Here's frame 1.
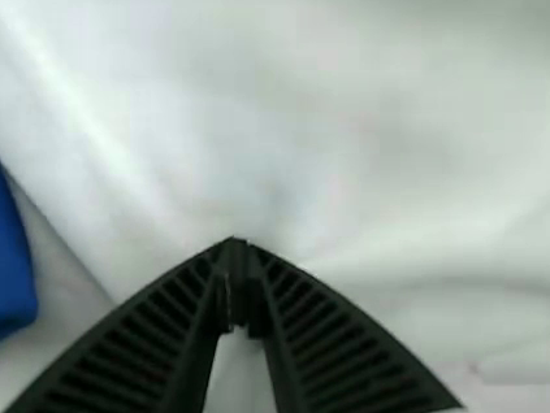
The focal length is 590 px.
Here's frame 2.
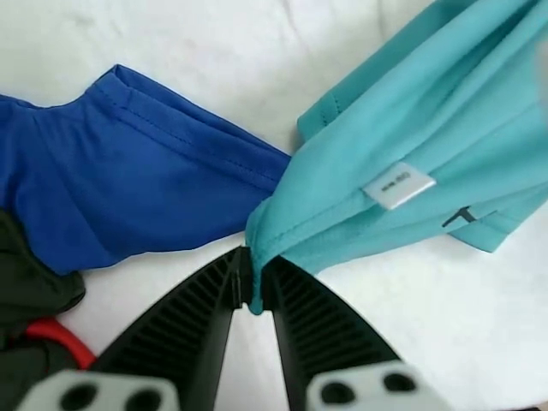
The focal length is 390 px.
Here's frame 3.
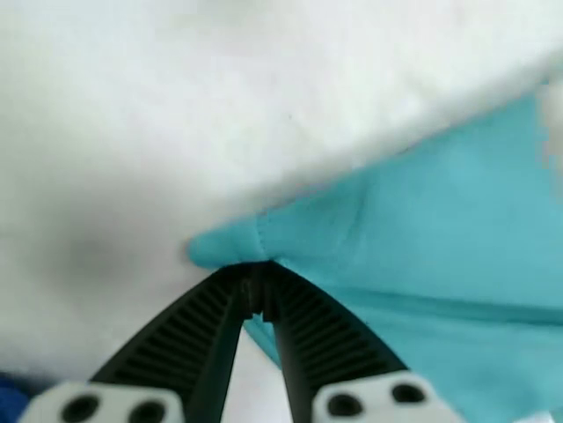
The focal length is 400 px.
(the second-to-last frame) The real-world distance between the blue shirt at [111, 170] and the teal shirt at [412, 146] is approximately 0.135 m.
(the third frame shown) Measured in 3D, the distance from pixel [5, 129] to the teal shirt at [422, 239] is 0.135 m.
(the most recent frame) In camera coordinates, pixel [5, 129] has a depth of 0.115 m.
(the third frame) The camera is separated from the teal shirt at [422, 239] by 0.139 m.
